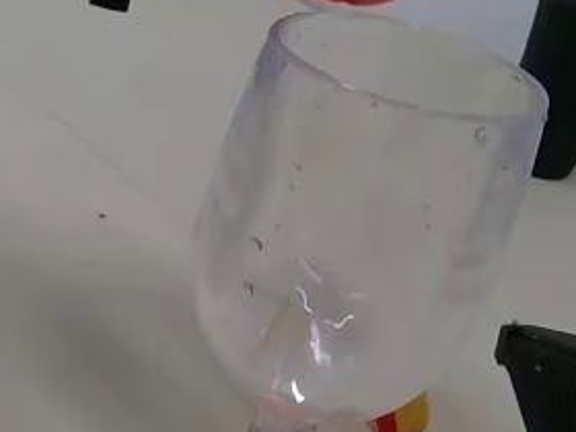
* **the spot at pixel [128, 313] camera distance:** 351 millimeters
* **which nearer the spot at pixel [202, 299] or the spot at pixel [490, 145]:** The spot at pixel [490, 145]
* **the spot at pixel [202, 299] ↔ the spot at pixel [490, 145] distance:** 74 millimeters
